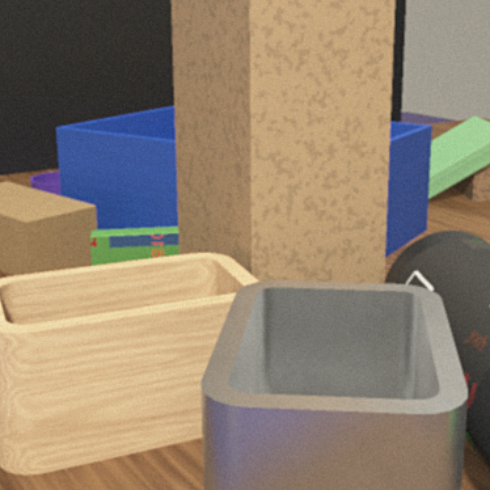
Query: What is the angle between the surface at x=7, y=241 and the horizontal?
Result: 90°
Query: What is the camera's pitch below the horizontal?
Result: 18°
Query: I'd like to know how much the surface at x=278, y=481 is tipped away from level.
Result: 90°
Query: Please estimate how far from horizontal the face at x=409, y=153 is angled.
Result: 90°
